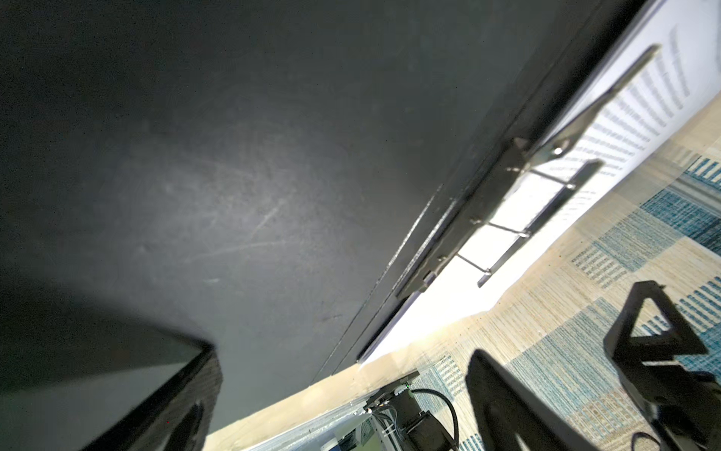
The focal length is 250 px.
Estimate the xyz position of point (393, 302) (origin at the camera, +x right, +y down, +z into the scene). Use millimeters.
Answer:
(20, 45, 160)

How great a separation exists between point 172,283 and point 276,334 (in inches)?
2.24

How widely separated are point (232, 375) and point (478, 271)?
19.0cm

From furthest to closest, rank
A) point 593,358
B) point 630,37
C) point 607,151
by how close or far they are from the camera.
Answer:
point 593,358 → point 607,151 → point 630,37

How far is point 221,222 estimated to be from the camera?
5.4 cm

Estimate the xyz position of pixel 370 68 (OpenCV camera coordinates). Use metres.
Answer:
(0.002, -0.028, 0.048)

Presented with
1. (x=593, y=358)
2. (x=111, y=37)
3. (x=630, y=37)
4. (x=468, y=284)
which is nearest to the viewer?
(x=111, y=37)

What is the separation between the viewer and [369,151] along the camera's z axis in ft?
0.204

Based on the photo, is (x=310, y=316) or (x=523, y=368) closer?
(x=310, y=316)

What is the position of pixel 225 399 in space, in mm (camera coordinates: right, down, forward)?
(-70, 84, 129)

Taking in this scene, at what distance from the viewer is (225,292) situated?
7.2 cm

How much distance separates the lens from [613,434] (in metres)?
0.598

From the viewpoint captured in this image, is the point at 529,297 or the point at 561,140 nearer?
the point at 561,140

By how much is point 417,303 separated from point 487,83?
0.478 feet

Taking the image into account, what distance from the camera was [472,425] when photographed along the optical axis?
0.747m

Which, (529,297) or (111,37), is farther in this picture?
(529,297)

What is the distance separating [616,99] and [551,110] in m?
0.036

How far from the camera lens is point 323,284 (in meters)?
0.098

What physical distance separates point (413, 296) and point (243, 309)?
114 mm

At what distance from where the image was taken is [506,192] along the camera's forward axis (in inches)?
4.41

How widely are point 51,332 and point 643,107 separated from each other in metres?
0.236

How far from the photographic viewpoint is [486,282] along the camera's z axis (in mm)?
263

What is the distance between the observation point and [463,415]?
0.764 m
